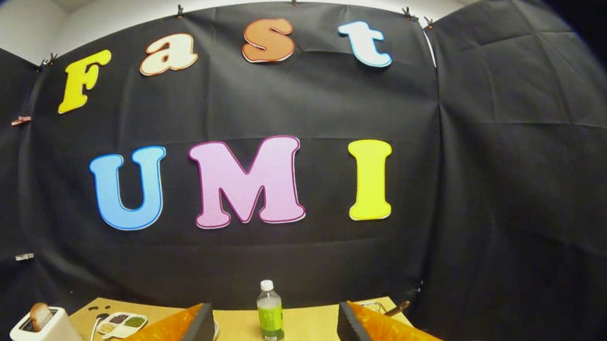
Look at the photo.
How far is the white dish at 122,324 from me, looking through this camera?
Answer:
Roughly 0.492m.
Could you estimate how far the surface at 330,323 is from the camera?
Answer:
Roughly 0.602m.
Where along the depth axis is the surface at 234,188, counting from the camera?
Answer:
Roughly 0.775m.
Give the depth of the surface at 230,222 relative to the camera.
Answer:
Roughly 0.769m.
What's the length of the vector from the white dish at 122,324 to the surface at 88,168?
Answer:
Roughly 0.672m.
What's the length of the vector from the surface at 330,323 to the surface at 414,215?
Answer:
Roughly 0.513m.
